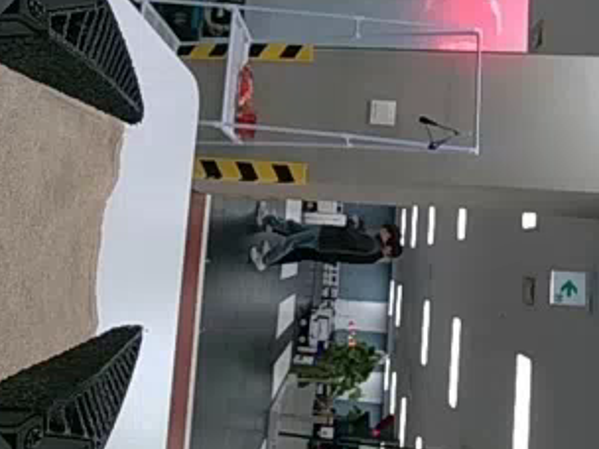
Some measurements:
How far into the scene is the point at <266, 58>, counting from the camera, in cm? 221
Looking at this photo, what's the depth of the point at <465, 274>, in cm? 594
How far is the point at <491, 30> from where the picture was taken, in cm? 212
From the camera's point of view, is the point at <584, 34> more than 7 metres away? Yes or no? No.
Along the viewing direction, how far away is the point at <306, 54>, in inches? 86
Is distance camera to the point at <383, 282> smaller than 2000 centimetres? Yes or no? Yes.
